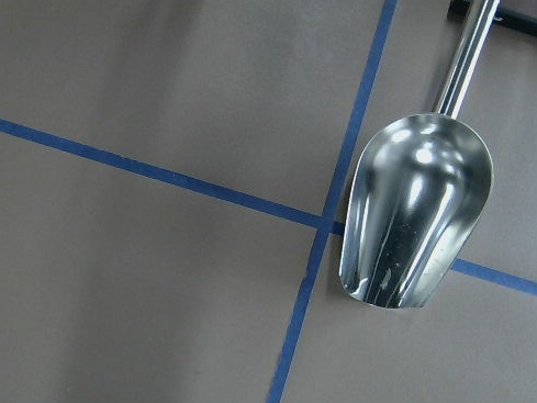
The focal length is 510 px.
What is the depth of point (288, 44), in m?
0.416
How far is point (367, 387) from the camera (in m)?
0.389
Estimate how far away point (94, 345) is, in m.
0.391
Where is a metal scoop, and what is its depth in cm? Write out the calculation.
Position in the image: (423, 176)
Edges: (386, 128), (492, 177)
Apparent span = √((492 − 386)² + (177 − 128)²) = 117 px
Actual span ≈ 8.3 cm
Distance = focal length × actual span / apparent span = 510 × 8.3 / 117 = 36.2 cm
